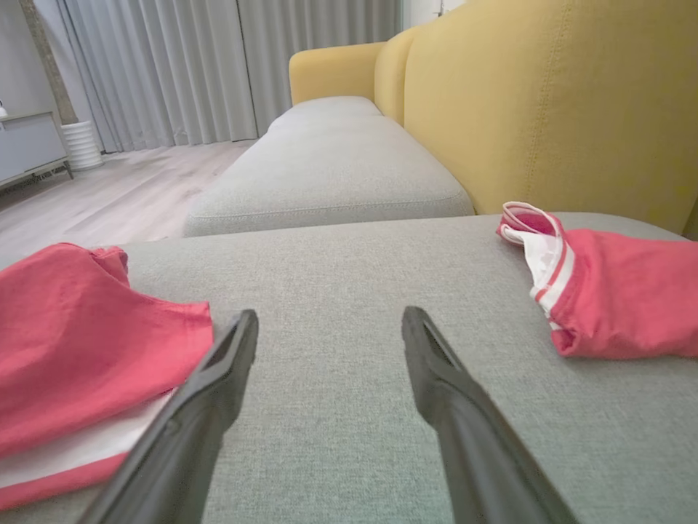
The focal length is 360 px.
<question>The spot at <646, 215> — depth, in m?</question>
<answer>Its depth is about 0.592 m.</answer>
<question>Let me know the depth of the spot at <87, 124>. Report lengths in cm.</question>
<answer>Looks like 288.1 cm.</answer>
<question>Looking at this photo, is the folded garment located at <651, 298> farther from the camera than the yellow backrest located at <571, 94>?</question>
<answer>No</answer>
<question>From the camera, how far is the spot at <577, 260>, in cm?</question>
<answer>Looks like 26.3 cm.</answer>
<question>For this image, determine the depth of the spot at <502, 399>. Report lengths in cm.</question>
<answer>Maybe 20.0 cm.</answer>
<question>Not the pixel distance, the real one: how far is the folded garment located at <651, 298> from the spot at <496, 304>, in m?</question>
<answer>They're about 0.095 m apart.</answer>
